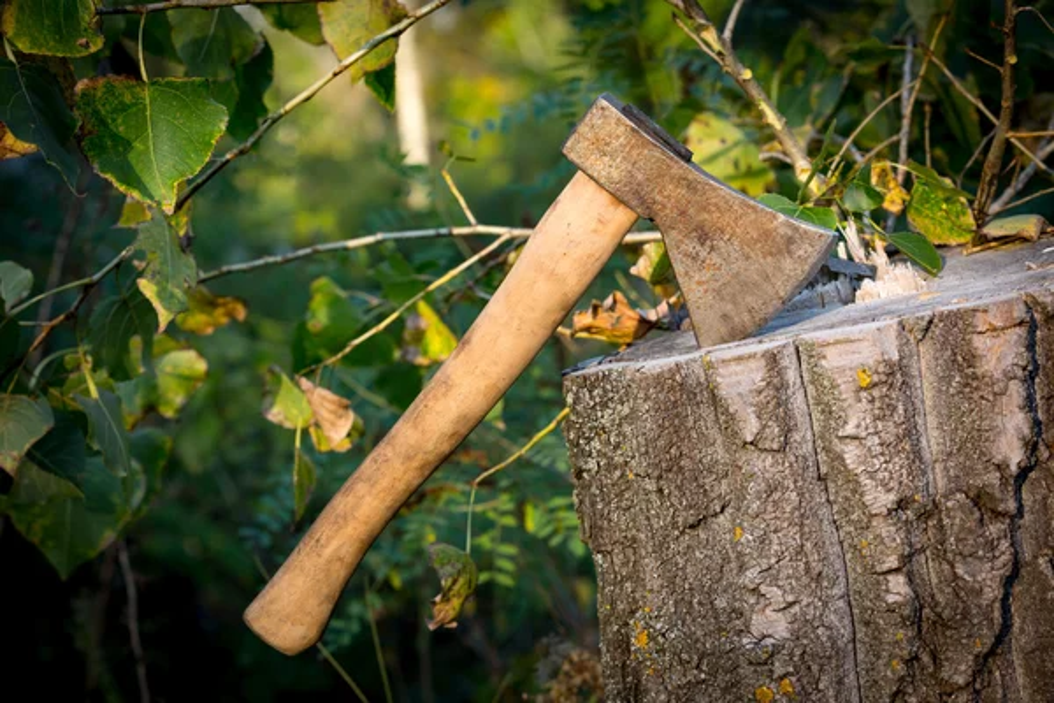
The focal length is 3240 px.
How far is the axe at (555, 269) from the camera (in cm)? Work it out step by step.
Endpoints: (652, 120), (288, 654)
Actual size ≈ 34.5 cm
Size in pixels = √((652 - 288)² + (654 - 120)²) = 646 px
Depth = focal length × actual size / size in pixels = 3240 × 34.5 / 646 = 173.0 cm
